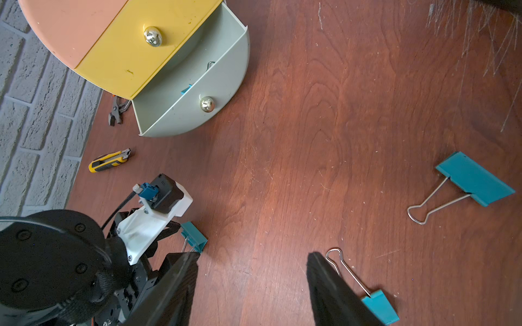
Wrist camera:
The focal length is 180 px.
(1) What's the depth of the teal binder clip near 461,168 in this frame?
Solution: Around 7.6 inches
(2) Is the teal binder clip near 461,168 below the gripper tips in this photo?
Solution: No
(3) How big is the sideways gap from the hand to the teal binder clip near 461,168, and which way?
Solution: 8.6 inches right
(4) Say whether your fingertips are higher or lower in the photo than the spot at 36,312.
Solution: Higher
